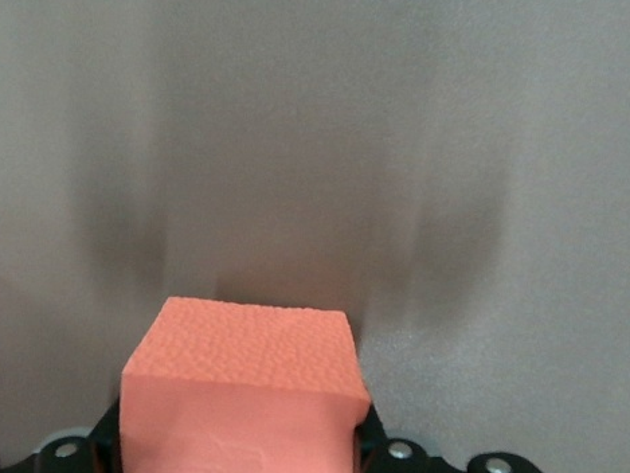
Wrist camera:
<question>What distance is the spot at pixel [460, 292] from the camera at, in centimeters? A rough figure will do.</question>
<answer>17 cm</answer>
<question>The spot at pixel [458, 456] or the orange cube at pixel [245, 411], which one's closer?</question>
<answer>the orange cube at pixel [245, 411]</answer>
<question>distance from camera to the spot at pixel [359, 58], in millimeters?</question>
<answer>161 mm</answer>
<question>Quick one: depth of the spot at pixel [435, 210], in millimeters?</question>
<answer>167 mm</answer>
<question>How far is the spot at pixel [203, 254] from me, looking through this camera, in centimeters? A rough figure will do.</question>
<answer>18 cm</answer>
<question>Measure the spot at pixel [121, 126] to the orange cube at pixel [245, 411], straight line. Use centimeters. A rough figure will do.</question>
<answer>11 cm</answer>
